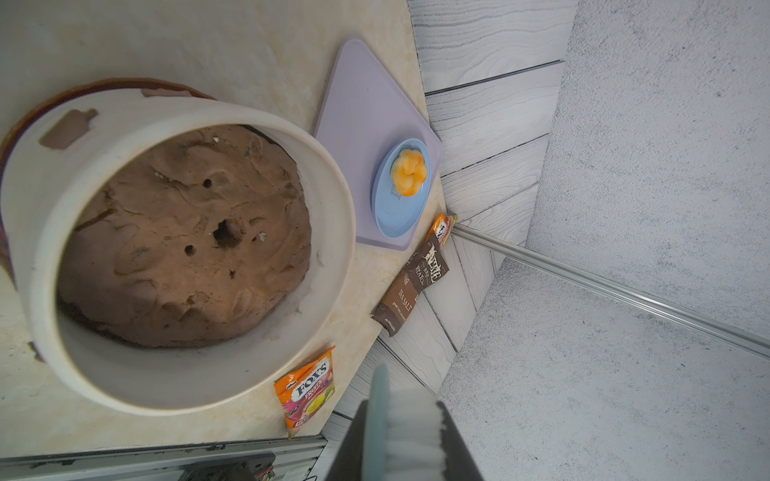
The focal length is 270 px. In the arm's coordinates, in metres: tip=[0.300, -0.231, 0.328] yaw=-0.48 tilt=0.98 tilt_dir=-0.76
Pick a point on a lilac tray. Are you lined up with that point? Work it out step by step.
Lilac tray: pixel (370, 117)
Going straight down, the gripper lands at: (156, 221)
Offset right in the picture ≈ 0.342 m
Offset up in the picture ≈ -0.031 m (measured parallel to the ground, though from here the point appears above the landing spot)
Picture right, in the arm's axes = (cos(yaw), sin(yaw)) = (cos(-0.48), sin(-0.48)) = (0.887, -0.462)
Picture up, in the arm's axes = (-sin(yaw), cos(yaw)) = (0.462, 0.887)
Move = offset right × picture right + offset up × picture up = 0.342 × (0.887, -0.462) + (-0.031) × (0.462, 0.887) = (0.289, -0.186) m
New position = tip + move = (0.300, -0.231) + (0.289, -0.186) = (0.589, -0.417) m
Distance to move = √(0.289² + (-0.186)²) = 0.344 m
Lined up (within 0.02 m)? 0.344 ≥ 0.02, so no
